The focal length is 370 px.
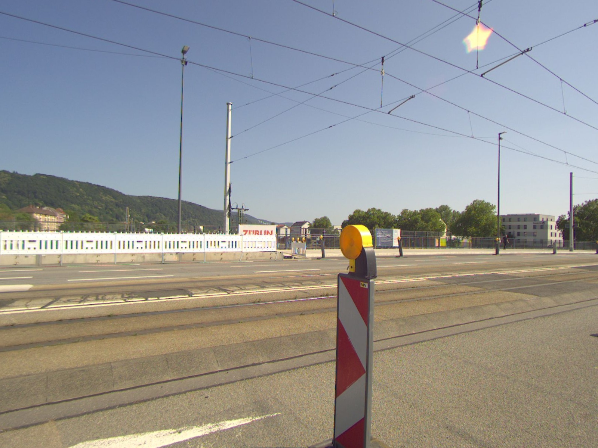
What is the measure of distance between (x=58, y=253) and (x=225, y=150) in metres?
11.6

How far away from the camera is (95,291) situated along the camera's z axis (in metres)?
7.16

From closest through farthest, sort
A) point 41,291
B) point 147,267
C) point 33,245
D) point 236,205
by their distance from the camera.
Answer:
point 41,291, point 147,267, point 33,245, point 236,205

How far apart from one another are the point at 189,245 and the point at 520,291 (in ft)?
49.6

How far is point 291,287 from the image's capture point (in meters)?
7.78

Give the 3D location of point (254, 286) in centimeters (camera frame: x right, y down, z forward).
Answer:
(-101, 134, 821)

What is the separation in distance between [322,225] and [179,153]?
15458 mm

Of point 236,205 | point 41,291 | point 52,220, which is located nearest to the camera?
point 41,291

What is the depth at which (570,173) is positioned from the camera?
160 ft

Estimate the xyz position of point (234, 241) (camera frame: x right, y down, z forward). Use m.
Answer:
(-3.60, 0.95, 20.29)

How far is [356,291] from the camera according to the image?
7.82 m

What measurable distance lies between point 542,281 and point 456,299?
4.59 m

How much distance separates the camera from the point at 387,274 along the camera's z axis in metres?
10.7

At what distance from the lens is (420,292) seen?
7843mm

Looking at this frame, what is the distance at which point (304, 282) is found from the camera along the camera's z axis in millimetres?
8706

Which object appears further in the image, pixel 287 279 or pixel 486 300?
pixel 287 279

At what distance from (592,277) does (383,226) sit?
87.0 feet

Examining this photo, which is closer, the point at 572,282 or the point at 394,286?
the point at 394,286

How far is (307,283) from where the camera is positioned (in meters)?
8.52

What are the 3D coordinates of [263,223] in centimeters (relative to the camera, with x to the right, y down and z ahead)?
(-296, -7, 3034)

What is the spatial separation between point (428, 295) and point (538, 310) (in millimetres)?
1942

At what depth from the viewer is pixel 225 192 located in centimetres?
2381

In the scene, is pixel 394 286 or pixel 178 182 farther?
pixel 178 182
